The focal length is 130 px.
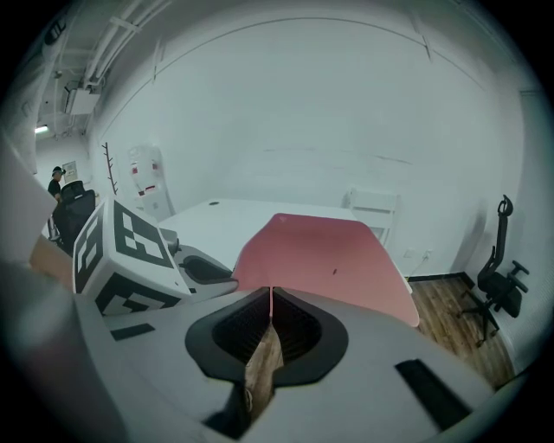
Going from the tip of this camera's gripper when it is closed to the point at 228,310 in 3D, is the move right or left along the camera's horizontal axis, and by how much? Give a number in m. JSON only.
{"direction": "left", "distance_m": 0.020}

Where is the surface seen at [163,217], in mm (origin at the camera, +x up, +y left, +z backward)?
(40, 1104, -1038)

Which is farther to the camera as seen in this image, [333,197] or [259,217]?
[333,197]

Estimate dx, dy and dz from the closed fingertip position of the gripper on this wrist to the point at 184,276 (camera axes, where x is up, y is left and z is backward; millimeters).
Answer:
(-7, 95, -15)

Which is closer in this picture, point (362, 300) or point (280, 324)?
point (280, 324)

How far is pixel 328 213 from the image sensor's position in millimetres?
577

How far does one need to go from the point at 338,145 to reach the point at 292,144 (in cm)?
27.2

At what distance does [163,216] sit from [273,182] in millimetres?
1122

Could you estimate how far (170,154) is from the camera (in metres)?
0.87

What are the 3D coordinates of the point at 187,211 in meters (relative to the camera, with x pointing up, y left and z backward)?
(0.055, 0.479, -0.621)

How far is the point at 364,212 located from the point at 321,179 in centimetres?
34.8

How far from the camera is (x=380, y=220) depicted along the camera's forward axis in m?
0.73

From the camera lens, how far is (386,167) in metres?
0.63

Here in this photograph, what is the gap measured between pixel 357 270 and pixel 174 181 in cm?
140.1

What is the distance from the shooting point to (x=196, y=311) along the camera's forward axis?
57 millimetres

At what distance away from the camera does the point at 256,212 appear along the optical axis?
23.42 inches

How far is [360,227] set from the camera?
0.44m

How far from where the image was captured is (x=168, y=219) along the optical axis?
1.767 feet

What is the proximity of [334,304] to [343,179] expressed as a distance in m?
0.81

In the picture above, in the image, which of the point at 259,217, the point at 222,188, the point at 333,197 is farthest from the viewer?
the point at 222,188

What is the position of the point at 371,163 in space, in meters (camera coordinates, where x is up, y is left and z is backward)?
(0.351, -0.565, -0.648)

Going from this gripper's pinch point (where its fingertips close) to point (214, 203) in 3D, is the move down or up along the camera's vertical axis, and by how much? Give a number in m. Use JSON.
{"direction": "up", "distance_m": 0.159}

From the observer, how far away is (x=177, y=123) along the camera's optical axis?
74.8 cm

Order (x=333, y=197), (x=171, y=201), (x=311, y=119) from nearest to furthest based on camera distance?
(x=311, y=119), (x=333, y=197), (x=171, y=201)

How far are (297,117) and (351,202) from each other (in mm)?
595

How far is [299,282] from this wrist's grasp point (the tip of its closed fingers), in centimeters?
15.8

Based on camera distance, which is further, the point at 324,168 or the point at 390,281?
the point at 324,168
